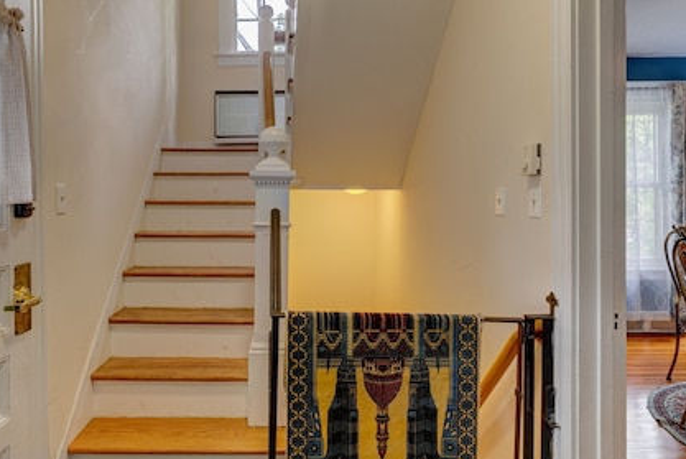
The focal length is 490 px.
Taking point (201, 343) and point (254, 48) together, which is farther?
point (254, 48)

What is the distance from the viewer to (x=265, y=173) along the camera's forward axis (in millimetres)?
2048

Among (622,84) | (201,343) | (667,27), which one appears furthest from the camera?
(667,27)

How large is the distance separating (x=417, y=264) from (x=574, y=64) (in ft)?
6.55

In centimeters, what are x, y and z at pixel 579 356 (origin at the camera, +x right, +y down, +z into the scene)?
(70, 38, 163)

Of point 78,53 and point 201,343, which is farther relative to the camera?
point 201,343

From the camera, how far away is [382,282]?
4.52 m

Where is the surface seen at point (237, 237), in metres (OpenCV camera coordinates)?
(-0.63, 0.05, 2.87)

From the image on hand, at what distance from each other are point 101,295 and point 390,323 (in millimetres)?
1456

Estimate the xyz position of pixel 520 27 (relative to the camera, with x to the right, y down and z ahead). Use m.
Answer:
(0.63, -0.74, 1.89)

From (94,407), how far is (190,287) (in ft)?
2.50

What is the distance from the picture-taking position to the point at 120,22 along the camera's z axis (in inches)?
101

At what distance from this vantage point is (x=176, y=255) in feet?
9.33

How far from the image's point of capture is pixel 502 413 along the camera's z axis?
2215 millimetres

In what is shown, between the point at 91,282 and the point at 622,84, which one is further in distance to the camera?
the point at 91,282

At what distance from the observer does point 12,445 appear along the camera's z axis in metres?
1.42

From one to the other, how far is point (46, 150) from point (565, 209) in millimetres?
1756

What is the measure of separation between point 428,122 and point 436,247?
0.74 metres

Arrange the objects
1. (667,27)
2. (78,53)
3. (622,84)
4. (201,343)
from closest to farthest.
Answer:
(622,84)
(78,53)
(201,343)
(667,27)

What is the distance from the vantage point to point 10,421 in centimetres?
141

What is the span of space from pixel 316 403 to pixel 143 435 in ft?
2.85

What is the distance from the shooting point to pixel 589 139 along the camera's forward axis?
5.25 feet

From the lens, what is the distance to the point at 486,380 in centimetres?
197
